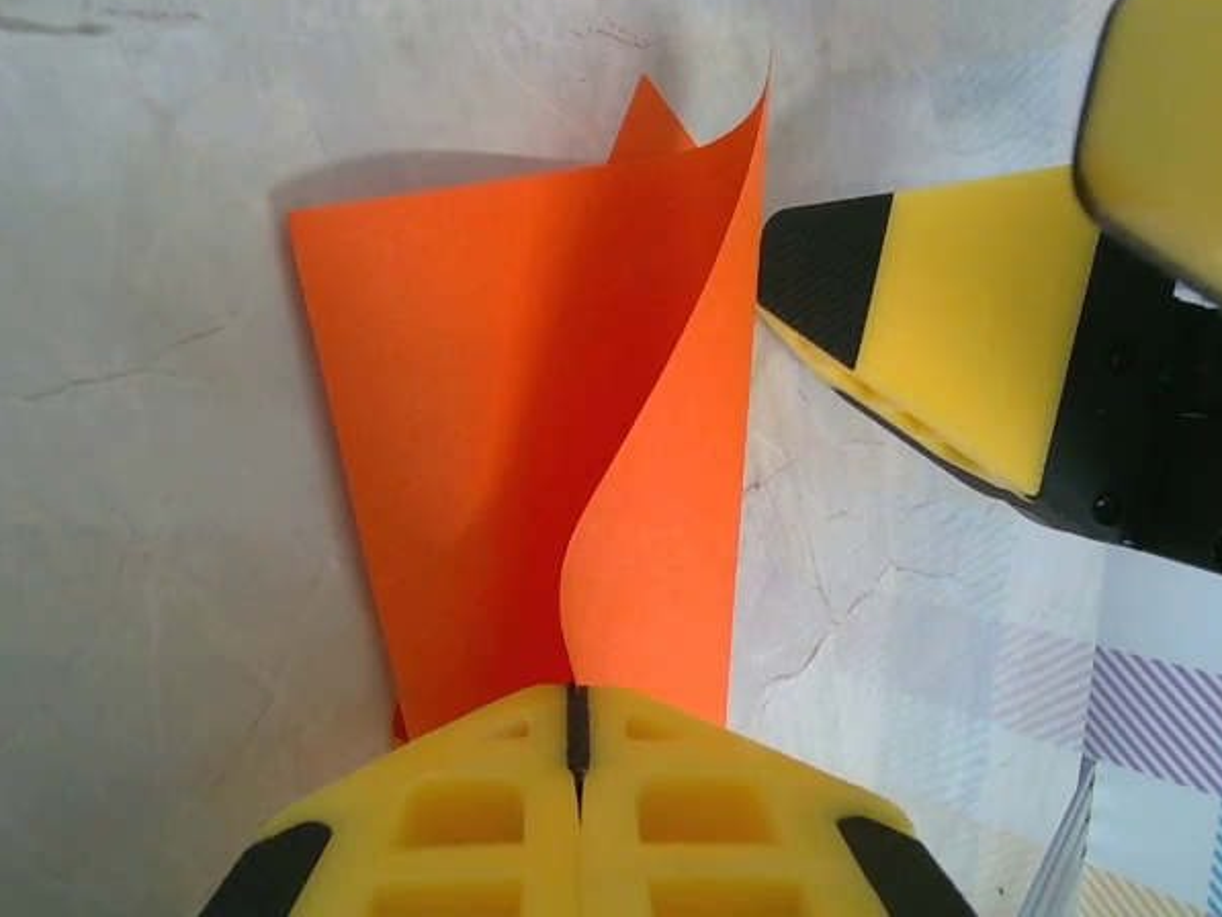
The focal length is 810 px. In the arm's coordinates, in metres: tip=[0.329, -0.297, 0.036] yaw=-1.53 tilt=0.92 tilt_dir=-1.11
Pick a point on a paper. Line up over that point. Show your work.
Paper: at (547, 406)
Where the gripper would land: (507, 703)
Error right in the picture ≈ 0.007 m
Error up in the picture ≈ 0.037 m
Picture right, in the arm's axes = (cos(yaw), sin(yaw)) = (cos(-1.53), sin(-1.53)) = (0.041, -0.999)
Picture up, in the arm's axes = (-sin(yaw), cos(yaw)) = (0.999, 0.041)
Move = error right × picture right + error up × picture up = 0.007 × (0.041, -0.999) + 0.037 × (0.999, 0.041) = (0.037, -0.005) m
Target = tip + move = (0.329, -0.297) + (0.037, -0.005) = (0.366, -0.302) m
Length of the move = √(0.037² + (-0.005)²) = 0.037 m
Lined up to begin with (within 0.02 m)? 0.037 ≥ 0.02, so no
